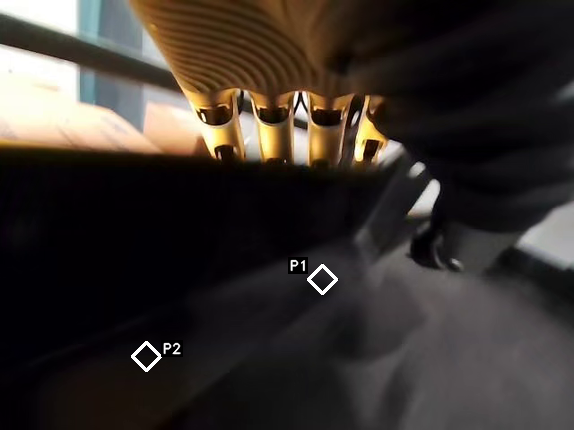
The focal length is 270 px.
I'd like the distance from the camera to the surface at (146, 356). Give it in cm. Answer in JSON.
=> {"answer_cm": 8.9}
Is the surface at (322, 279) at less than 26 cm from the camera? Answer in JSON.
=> {"answer": true}
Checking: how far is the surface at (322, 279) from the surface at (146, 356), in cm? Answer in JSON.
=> {"answer_cm": 8.6}
